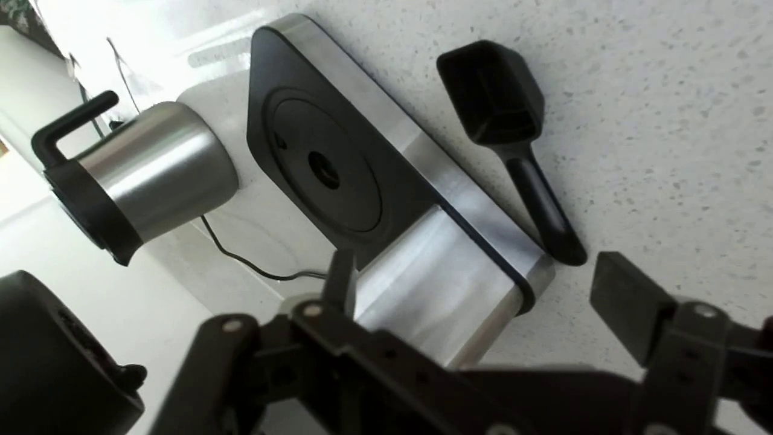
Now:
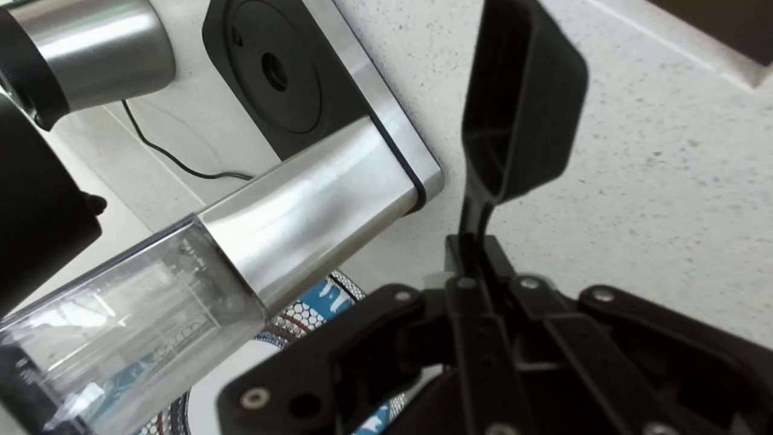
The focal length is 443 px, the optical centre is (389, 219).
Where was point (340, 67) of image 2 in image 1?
[393, 152]
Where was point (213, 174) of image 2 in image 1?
[290, 275]
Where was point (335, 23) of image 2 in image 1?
[379, 103]
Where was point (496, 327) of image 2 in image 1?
on the gripper
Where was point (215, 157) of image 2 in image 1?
[291, 257]
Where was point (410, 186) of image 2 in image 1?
[510, 285]
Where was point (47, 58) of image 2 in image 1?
[114, 198]
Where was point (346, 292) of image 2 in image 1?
hidden
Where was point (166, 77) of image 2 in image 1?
[230, 188]
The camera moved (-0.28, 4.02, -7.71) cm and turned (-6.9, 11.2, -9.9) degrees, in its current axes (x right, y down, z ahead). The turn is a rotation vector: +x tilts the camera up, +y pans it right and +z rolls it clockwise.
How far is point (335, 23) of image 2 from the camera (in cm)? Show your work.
Match in image 1: (379, 103)
Lens distortion: small
Without the rotation = (379, 103) rotated by (6.9, -11.2, 9.9) degrees = (315, 33)
Disparity in x = 315 − 335 = -20 px
Pixels from centre = 315 − 389 = -74 px
Depth = (focal length × move right − pixels from centre × move ahead) / disparity = (443 × (-0.28) − (-74) × (-7.71)) / (-20) = (-124.04 − 570.54) / (-20) = -694.58 / (-20) = 34.7 cm
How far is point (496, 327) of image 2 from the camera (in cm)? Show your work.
Match in image 1: it moves with the camera, so can't triangulate
Depth by eye ≈ 10.0 cm
